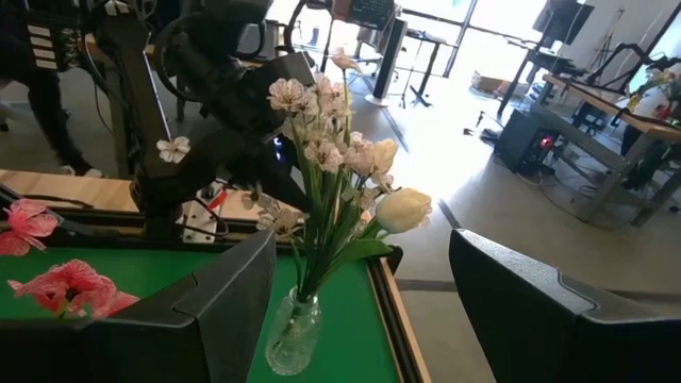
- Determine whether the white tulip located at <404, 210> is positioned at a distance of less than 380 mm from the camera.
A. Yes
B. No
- A
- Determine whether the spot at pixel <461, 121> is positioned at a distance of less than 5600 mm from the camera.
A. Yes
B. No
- A
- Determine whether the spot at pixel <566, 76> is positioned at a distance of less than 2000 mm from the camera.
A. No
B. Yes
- A
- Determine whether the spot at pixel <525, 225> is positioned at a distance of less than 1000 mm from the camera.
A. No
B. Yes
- A
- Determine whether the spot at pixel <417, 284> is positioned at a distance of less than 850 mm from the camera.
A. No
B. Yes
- A
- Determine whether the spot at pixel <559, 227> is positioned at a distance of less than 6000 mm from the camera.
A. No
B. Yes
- B
